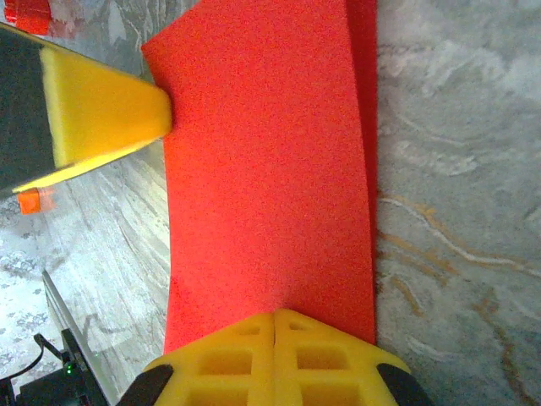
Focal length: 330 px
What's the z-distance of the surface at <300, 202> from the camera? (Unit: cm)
Roughly 8.0 cm.
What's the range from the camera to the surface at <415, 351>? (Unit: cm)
Approximately 6.5 cm.
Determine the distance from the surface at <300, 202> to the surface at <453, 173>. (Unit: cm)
About 3.5 cm apart.
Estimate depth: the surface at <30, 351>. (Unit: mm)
Approximately 652 mm.
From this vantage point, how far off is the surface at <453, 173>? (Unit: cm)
Roughly 5.4 cm.
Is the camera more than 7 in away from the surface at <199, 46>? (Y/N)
N
